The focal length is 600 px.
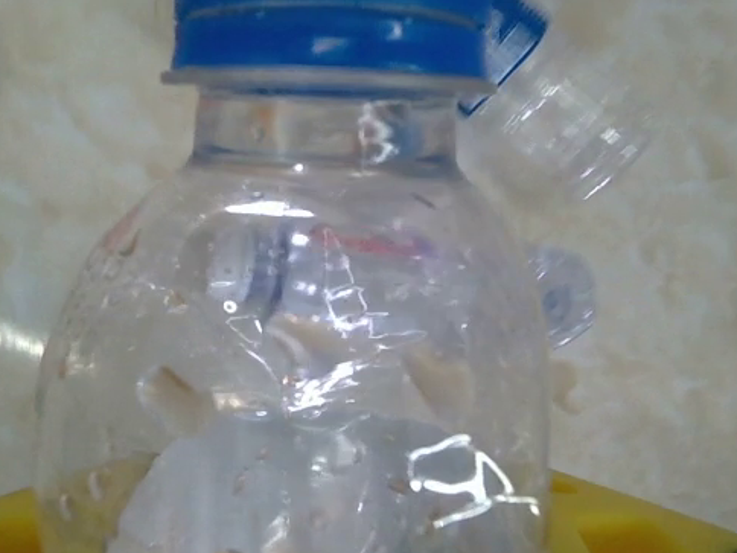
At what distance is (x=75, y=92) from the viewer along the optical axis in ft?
0.855

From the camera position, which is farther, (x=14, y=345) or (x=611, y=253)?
(x=611, y=253)

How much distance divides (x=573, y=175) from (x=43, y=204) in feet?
0.821

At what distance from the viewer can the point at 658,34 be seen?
1.327 feet

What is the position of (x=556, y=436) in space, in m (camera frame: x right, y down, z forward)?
(0.102, 0.087, 0.338)

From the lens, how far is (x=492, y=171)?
1.123 feet

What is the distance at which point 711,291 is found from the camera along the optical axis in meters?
0.395

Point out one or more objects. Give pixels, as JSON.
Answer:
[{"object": "blue-capped clear bottle", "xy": [291, 402]}]

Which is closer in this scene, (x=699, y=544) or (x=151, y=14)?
(x=699, y=544)

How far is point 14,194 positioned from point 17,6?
87 millimetres

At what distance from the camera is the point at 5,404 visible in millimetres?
236

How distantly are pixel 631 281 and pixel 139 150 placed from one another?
11.33 inches

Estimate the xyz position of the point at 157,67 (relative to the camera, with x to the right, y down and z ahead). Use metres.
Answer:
(-0.101, -0.100, 0.277)

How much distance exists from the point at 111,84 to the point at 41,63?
0.031 meters

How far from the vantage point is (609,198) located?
37.3 centimetres

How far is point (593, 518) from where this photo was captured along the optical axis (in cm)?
7.5

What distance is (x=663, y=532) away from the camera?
0.073m

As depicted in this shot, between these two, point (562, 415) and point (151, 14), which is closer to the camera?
point (151, 14)
